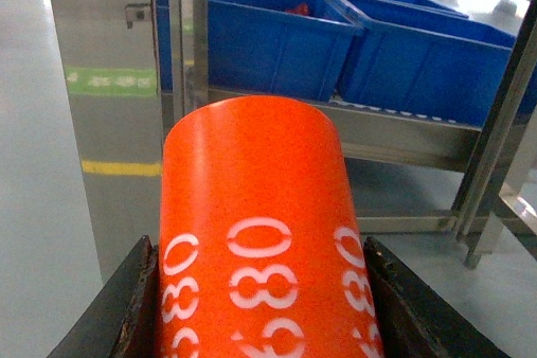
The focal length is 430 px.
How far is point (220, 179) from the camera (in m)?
0.082
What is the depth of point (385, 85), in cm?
86.5
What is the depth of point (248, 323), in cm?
6.8
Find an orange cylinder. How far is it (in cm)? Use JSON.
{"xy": [267, 319], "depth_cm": 6.8}
